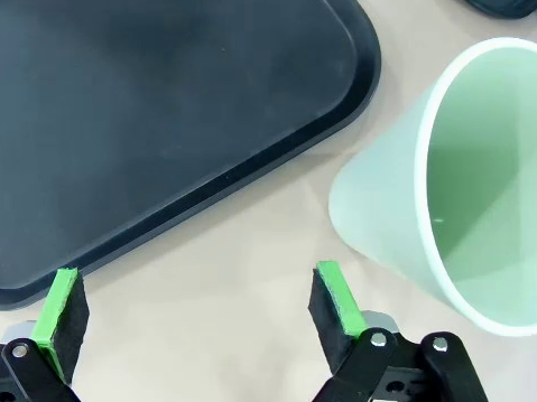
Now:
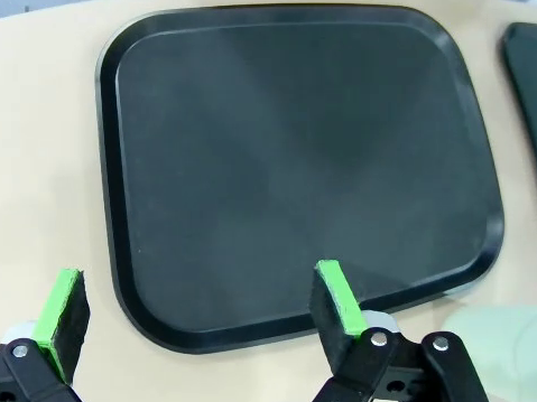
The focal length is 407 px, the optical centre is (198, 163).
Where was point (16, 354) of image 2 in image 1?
on the gripper
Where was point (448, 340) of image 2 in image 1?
on the gripper
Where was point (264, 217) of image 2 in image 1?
[46, 144]
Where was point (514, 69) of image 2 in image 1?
out of view
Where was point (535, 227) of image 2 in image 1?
[443, 19]
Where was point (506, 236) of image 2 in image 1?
[394, 44]
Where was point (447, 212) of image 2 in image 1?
[277, 45]
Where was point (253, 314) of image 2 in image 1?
[69, 247]
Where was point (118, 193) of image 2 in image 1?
out of view
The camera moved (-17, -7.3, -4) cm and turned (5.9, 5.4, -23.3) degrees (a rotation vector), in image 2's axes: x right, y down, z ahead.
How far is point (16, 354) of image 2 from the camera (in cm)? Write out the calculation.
In image 1: it moves with the camera, so can't triangulate
Estimated depth ≈ 8.8 cm
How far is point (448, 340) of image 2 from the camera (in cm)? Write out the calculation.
In image 1: it moves with the camera, so can't triangulate
Estimated depth ≈ 8.4 cm
